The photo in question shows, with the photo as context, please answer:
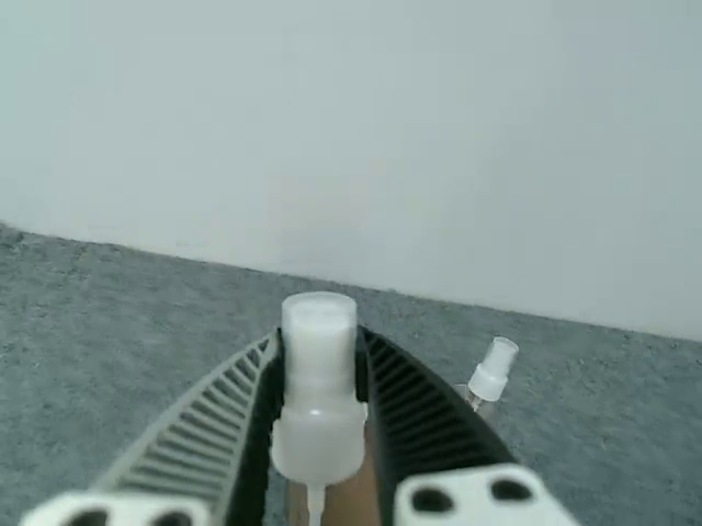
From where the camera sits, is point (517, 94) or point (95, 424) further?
point (517, 94)

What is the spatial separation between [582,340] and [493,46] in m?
0.387

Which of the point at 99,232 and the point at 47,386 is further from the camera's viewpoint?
the point at 99,232

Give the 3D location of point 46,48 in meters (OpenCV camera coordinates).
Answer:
(-0.304, -0.220, 0.494)

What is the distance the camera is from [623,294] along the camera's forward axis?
0.737 m

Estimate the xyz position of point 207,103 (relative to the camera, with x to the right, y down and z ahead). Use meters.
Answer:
(-0.154, -0.177, 0.533)

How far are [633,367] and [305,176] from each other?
0.477 meters

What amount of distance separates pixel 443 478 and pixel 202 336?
0.469 m

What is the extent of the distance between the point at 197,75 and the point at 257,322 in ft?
0.882

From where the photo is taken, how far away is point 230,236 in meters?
0.647

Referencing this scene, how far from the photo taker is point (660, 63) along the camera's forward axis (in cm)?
50.9

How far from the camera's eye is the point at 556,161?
59.7cm

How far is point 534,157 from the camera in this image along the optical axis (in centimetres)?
59.2

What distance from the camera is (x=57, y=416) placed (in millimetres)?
387

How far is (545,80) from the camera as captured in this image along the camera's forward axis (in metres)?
0.531

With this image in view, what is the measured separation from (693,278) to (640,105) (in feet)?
1.016

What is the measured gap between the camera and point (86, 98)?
0.527 meters

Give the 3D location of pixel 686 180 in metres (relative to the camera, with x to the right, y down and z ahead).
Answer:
(0.412, -0.109, 0.610)

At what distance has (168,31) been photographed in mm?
489

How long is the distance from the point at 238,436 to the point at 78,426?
1.168 ft
